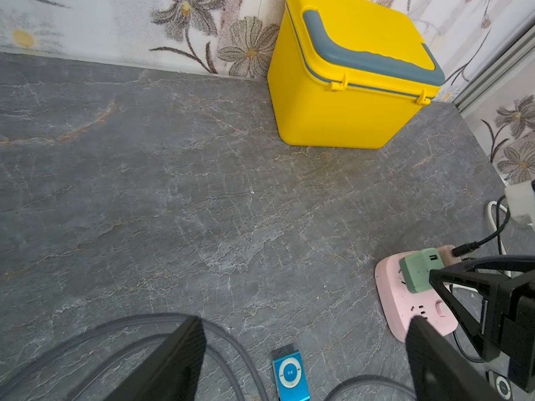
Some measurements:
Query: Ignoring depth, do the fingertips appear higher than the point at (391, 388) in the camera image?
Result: Yes.
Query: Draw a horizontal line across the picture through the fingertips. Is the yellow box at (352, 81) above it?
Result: Yes.
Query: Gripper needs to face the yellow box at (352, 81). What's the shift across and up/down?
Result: 0.059 m to the right, 0.047 m up.
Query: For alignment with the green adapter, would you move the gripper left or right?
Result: Right.
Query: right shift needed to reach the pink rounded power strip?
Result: Yes.
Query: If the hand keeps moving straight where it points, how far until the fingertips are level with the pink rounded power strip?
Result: 0.157 m.
